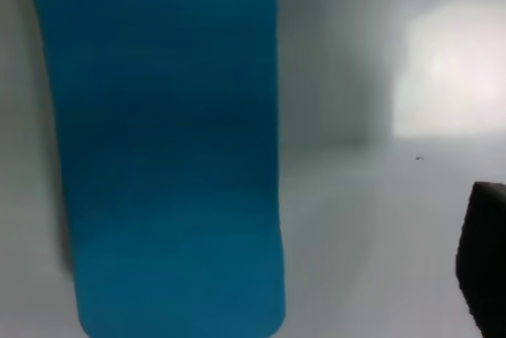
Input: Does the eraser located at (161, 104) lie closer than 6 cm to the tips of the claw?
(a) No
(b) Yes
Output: (b)
